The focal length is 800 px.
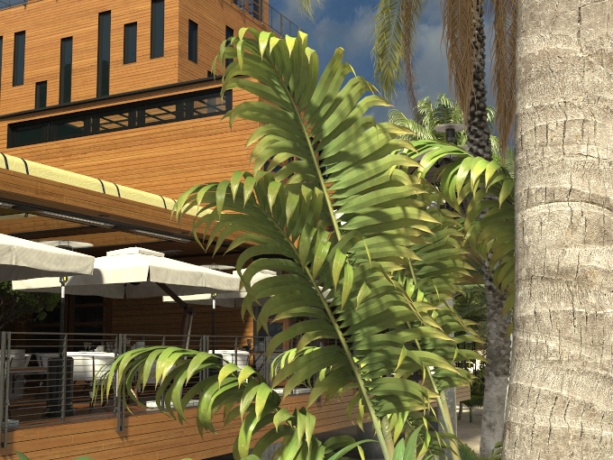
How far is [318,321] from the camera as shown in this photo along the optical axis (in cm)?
383

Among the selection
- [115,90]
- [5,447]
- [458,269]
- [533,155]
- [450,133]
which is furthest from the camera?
[115,90]

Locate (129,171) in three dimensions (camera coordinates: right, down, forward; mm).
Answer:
(-4294, -1408, 19739)

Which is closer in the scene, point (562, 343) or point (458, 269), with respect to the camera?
point (562, 343)

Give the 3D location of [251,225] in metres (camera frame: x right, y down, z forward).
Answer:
(-0.25, -0.02, 3.70)

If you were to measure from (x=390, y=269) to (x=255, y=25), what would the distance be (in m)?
32.6

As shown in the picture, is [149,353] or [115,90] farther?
[115,90]

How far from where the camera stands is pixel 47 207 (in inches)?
486

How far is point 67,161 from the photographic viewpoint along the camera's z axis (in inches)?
816

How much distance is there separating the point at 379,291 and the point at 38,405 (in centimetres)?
957

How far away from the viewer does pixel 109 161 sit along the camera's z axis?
20.1 metres

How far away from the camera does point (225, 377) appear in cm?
362

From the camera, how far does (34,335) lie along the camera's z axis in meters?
20.4

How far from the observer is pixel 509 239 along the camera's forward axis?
441 centimetres

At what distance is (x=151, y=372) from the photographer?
40.9 feet

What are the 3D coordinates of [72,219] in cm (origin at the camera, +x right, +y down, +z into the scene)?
(-388, -17, 1354)

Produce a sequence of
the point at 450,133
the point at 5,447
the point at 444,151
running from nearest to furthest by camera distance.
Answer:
the point at 444,151, the point at 5,447, the point at 450,133

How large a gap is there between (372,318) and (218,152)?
1524 centimetres

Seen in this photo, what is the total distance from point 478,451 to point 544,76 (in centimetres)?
1802

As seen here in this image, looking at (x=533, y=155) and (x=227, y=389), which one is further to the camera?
(x=227, y=389)

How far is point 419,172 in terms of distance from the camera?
373 centimetres

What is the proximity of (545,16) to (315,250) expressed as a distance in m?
1.35

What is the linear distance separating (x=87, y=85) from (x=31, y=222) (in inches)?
703
